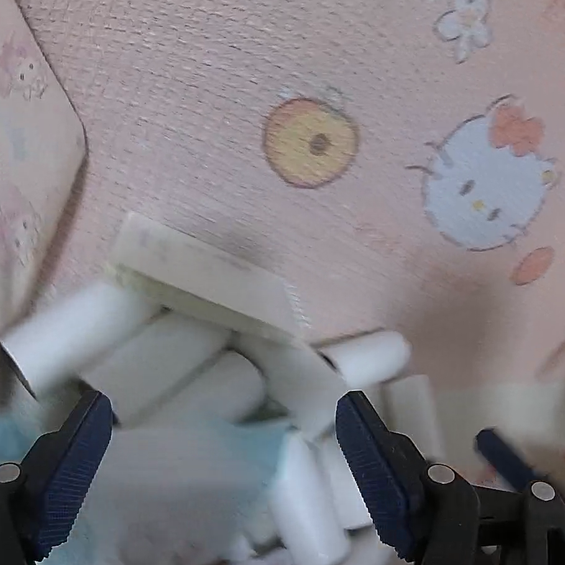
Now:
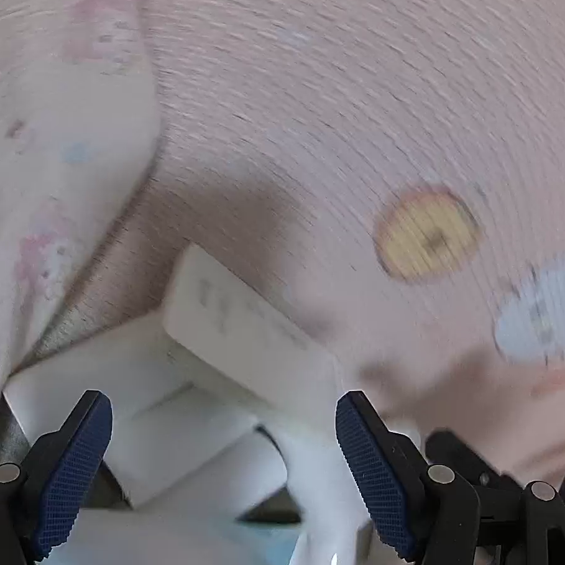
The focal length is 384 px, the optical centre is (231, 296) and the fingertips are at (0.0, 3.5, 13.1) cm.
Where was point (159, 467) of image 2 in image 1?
[141, 383]
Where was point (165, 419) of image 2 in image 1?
[146, 341]
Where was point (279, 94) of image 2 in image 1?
[152, 78]
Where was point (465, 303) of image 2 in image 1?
[384, 197]
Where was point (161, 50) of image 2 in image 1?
[63, 76]
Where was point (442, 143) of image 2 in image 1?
[283, 64]
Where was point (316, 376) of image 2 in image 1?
[270, 294]
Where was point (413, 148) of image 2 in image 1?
[261, 77]
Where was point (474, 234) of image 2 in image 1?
[352, 128]
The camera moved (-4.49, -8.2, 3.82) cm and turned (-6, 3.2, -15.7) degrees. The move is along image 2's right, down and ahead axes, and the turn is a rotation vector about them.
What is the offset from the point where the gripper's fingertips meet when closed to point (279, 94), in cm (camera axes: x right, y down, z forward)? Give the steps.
In image 1: (152, 78)
Lens distortion: too large to triangulate
Depth ~ 16.9 cm
Right of the camera ~ 2.4 cm
Down from the camera ~ -9.9 cm
Offset = (right, down, depth) - fingertips = (2.4, -9.9, 16.9) - (0.0, 3.5, 13.1) = (2.4, -13.4, 3.8) cm
Between the fingers? no
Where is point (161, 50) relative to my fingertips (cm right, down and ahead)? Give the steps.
In image 1: (63, 76)
Lens distortion: too large to triangulate
Depth ~ 13.2 cm
Right of the camera ~ -2.9 cm
Down from the camera ~ -10.1 cm
Offset = (right, down, depth) - fingertips = (-2.9, -10.1, 13.2) - (0.0, 3.5, 13.1) = (-2.9, -13.6, 0.1) cm
Between the fingers? no
